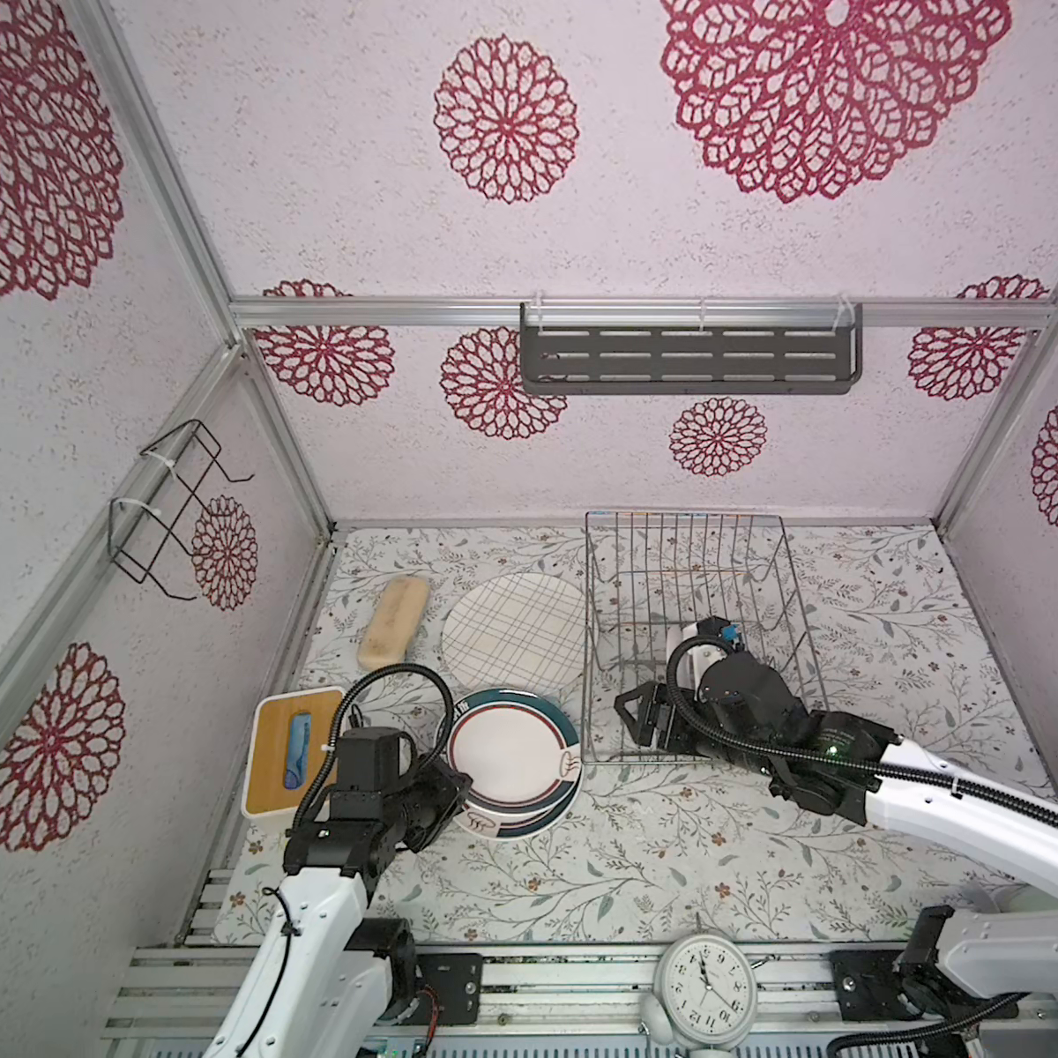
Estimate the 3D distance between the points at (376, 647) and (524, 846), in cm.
38.3
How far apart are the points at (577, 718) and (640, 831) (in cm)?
19.3
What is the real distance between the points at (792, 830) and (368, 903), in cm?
54.8
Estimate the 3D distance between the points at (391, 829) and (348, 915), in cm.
9.2
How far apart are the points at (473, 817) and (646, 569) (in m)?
0.499
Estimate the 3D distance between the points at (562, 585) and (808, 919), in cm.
61.5
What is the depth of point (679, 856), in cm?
86.0
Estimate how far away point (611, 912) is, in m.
0.816
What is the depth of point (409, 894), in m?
0.827
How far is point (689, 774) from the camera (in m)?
0.927
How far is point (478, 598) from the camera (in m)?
1.119
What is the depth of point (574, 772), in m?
0.890
